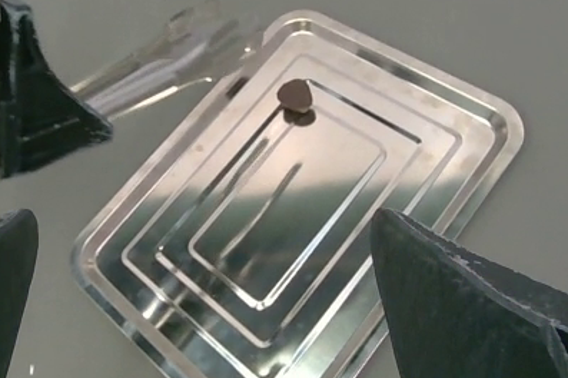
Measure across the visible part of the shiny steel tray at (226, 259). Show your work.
True span ≈ 34.9 cm
Edge pixels: (167, 376), (403, 54)
Span in pixels = √((403 − 167)² + (376 − 54)²) = 399 px
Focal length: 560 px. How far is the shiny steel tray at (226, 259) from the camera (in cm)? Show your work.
Depth = focal length × true span / span in pixels = 560 × 34.9 / 399 = 49.0 cm
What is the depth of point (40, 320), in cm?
49.3
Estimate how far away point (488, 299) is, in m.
0.09
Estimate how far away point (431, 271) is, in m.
0.11
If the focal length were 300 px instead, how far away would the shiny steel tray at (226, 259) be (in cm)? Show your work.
Depth = focal length × true span / span in pixels = 300 × 34.9 / 399 = 26.2 cm
